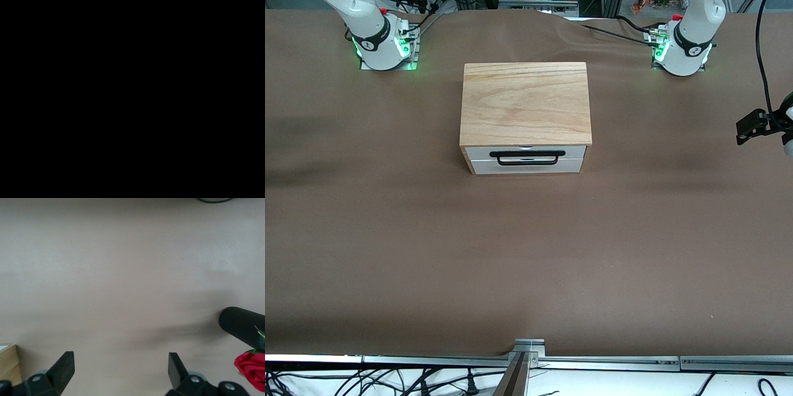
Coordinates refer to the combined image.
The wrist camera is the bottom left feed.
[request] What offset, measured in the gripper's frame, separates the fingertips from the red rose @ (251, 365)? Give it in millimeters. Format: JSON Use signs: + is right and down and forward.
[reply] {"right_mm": 188, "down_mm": 50, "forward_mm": 67}
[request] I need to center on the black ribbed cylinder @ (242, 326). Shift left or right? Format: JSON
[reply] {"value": "right"}
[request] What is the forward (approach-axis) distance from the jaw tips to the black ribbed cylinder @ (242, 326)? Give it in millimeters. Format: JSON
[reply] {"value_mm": 278}
